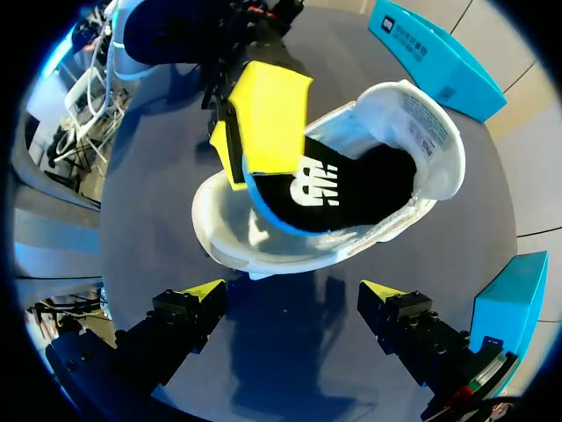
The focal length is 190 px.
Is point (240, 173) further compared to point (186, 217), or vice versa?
point (186, 217)

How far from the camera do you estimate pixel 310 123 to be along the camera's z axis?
22.3 centimetres

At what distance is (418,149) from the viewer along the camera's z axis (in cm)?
8.3

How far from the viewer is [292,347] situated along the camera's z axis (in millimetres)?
175

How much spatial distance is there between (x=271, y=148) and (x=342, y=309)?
189 mm

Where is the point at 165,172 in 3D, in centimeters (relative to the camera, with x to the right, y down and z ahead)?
(-17.3, -5.9, 20.2)

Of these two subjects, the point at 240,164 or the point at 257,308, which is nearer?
the point at 240,164

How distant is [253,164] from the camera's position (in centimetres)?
6.2

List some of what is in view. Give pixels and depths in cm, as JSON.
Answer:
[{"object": "shoe", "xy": [421, 132], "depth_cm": 7.2}]

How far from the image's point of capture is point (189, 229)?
192 mm

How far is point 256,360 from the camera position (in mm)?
169

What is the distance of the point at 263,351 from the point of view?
172mm

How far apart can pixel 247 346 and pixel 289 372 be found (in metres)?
0.06

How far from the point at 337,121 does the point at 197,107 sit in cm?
23.8

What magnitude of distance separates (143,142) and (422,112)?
1.134ft

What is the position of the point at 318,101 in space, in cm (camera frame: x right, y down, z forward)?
(3.6, -16.7, 23.1)

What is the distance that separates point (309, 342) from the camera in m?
0.18

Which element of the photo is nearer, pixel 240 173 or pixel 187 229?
pixel 240 173
